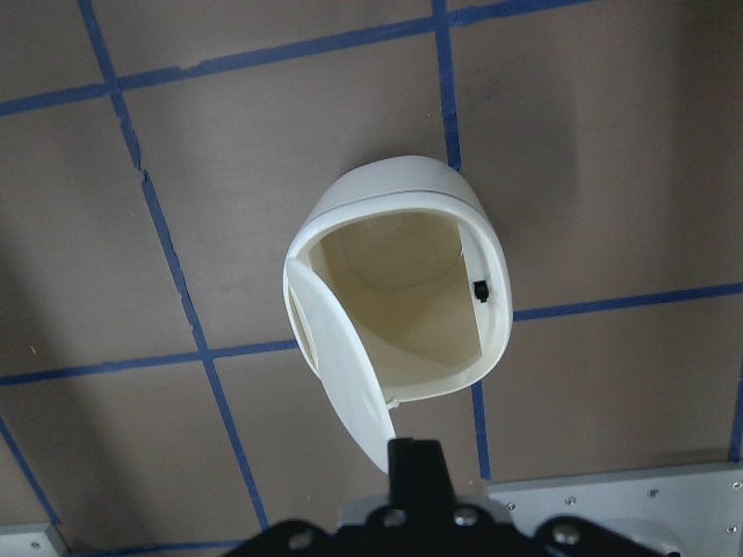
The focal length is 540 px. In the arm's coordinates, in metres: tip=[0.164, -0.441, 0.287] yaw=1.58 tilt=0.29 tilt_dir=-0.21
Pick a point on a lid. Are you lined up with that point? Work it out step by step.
Lid: at (346, 374)
Where the gripper would land: (411, 221)
Error right in the picture ≈ -0.030 m
Error up in the picture ≈ -0.017 m
Picture right, in the arm's axes = (cos(yaw), sin(yaw)) = (cos(1.58), sin(1.58)) = (-0.009, 1.000)
Picture up, in the arm's axes = (-sin(yaw), cos(yaw)) = (-1.000, -0.009)
Move = error right × picture right + error up × picture up = -0.030 × (-0.009, 1.000) + (-0.017) × (-1.000, -0.009) = (0.017, -0.030) m
Goal = tip + move = (0.164, -0.441) + (0.017, -0.030) = (0.181, -0.471) m
Distance to move = √(0.017² + (-0.030)²) = 0.034 m
Lined up (within 0.02 m)? 0.034 ≥ 0.02, so no
